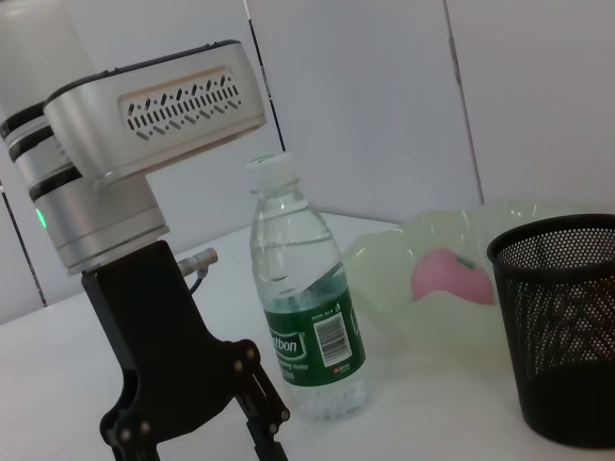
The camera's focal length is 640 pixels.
Input: How about the bottle at (306, 308), does it exceed 4 inches across? (yes/no)
Output: No.
Input: How far off is the bottle at (306, 308) from whoever took this picture? Report lengths in inches.
Output: 16.3 inches.
Input: From end to end, how long is the bottle at (306, 308)? Report lengths in inches.
Output: 7.0 inches.
